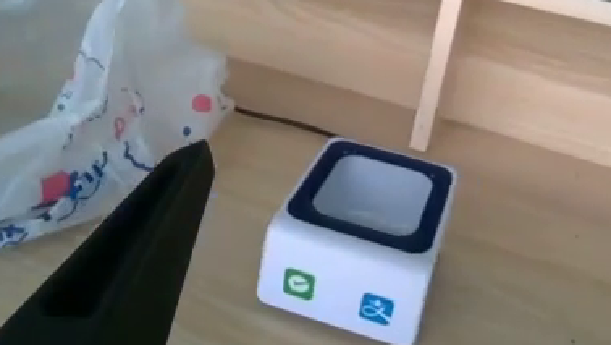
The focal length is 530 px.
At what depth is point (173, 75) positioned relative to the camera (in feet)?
1.47

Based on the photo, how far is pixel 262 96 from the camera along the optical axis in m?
0.60

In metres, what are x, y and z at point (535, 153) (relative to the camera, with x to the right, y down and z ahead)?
(0.237, -0.020, 0.514)

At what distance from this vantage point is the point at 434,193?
0.34 meters

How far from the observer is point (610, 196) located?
1.562 feet

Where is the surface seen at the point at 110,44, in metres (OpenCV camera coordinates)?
(-0.130, -0.087, 0.380)

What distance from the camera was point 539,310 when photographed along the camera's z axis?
355 mm

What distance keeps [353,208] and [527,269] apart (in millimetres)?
162

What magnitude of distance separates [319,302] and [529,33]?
353 millimetres

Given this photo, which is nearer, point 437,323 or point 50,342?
point 50,342

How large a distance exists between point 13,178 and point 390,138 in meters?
0.33

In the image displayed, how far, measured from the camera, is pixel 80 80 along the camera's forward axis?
386mm

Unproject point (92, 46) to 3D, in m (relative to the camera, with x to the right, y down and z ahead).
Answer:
(-0.143, -0.086, 0.384)

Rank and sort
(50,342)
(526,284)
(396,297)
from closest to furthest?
(50,342)
(396,297)
(526,284)

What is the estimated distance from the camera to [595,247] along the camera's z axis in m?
0.42

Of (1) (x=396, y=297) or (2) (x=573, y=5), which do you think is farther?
(2) (x=573, y=5)

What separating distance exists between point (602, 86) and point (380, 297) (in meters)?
0.35

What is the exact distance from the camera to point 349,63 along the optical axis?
60.2 centimetres

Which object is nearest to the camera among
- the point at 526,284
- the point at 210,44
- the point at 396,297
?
the point at 396,297

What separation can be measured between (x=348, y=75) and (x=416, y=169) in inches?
10.96

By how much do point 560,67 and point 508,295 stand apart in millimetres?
255

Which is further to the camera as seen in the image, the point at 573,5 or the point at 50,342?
the point at 573,5

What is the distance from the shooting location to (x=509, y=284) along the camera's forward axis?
0.38m
